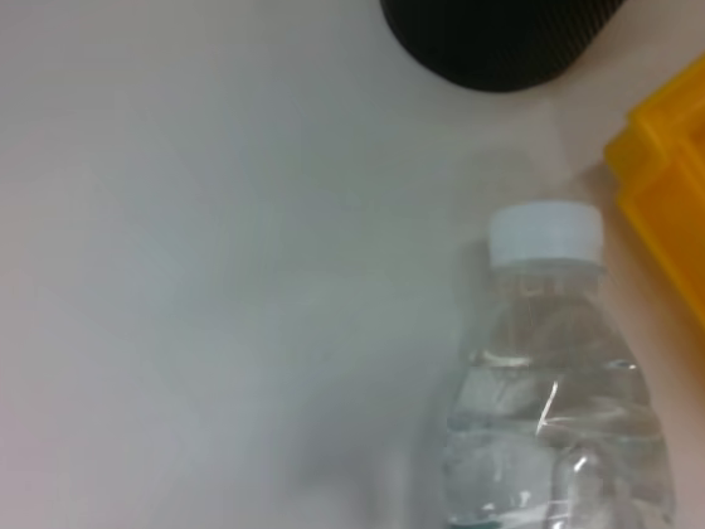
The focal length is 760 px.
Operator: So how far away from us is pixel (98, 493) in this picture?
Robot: 8.7 inches
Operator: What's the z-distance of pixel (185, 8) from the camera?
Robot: 10.0 inches
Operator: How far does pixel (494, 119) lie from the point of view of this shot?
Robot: 10.0 inches
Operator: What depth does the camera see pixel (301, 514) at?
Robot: 8.9 inches
